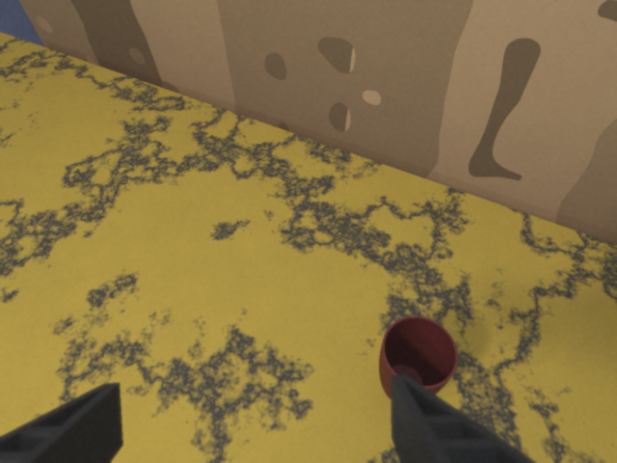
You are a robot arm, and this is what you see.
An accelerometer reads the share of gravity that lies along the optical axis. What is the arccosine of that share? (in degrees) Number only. 38
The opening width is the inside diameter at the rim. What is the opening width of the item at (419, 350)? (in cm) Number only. 5.6
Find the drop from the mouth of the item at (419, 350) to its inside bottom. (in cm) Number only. 8.5
